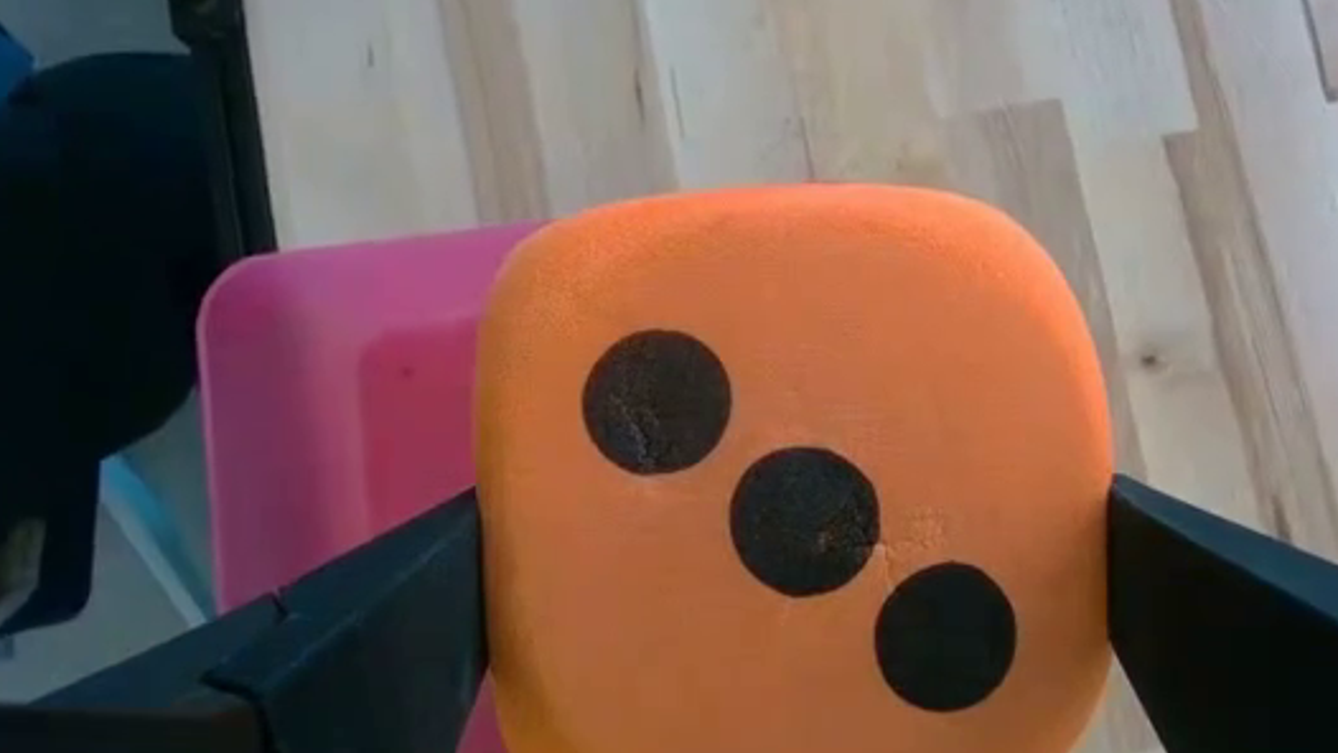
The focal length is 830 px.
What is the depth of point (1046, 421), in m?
0.096
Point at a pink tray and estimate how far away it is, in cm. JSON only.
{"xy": [344, 405], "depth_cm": 27.1}
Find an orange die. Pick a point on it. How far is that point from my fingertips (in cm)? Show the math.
Where the fingertips would meet: pixel (817, 526), depth ≈ 10.9 cm
Orange die: pixel (792, 507), depth ≈ 9.5 cm
Ahead = object depth − fingertip depth = 9.5 − 10.9 = -1.4 cm
Right of the fingertips ≈ -0.4 cm
Down from the fingertips ≈ -0.5 cm
Distance = √(ahead² + right² + down²) = √((-1.4)² + (-0.4)² + (-0.5)²) = 1.5 cm
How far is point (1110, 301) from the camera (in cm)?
27.6
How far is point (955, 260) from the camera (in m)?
0.095
